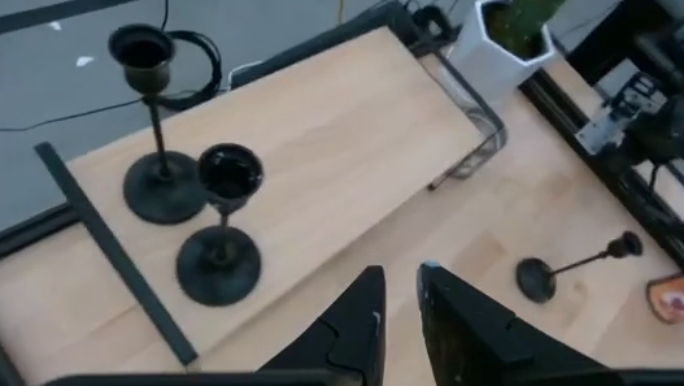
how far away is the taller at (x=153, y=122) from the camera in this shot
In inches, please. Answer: About 11.2 inches.
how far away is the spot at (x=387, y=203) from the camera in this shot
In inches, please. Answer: About 16.9 inches.
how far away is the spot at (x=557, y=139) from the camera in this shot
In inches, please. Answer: About 30.5 inches.
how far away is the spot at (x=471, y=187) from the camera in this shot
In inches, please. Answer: About 26.1 inches.
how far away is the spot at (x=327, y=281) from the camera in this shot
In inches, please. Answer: About 20.8 inches.
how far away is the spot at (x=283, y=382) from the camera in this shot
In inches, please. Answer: About 1.4 inches.
